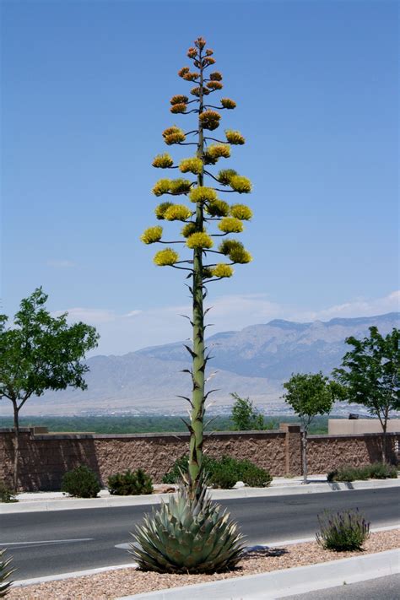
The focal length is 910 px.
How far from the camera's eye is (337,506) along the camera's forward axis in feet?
78.1

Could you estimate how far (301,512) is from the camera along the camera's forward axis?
2217 centimetres

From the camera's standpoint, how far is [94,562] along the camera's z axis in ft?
46.1

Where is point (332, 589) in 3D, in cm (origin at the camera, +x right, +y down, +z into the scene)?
(165, 361, 1138)

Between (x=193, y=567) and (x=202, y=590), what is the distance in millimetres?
1195

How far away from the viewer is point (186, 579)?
11297 millimetres

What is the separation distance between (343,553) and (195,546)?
2952 millimetres

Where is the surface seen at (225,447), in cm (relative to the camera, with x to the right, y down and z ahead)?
(95, 545, 3362)

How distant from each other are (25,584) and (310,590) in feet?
11.7

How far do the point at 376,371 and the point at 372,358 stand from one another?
0.71 m

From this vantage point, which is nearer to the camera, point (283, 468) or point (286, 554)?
point (286, 554)

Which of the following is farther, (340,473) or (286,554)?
(340,473)

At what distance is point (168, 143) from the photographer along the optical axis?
1312 cm

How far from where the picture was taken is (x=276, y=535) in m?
17.2

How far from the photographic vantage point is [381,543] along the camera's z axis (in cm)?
1455

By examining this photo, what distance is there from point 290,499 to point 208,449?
678 centimetres

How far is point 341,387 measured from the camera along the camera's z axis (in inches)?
1336

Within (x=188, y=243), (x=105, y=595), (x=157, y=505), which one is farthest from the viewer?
(x=157, y=505)

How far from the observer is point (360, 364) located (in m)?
38.1

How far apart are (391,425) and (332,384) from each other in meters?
17.7

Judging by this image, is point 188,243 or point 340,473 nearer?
point 188,243

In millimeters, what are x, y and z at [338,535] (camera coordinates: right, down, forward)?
(2053, 3482, 13484)

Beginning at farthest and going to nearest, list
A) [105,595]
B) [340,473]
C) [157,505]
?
[340,473] → [157,505] → [105,595]
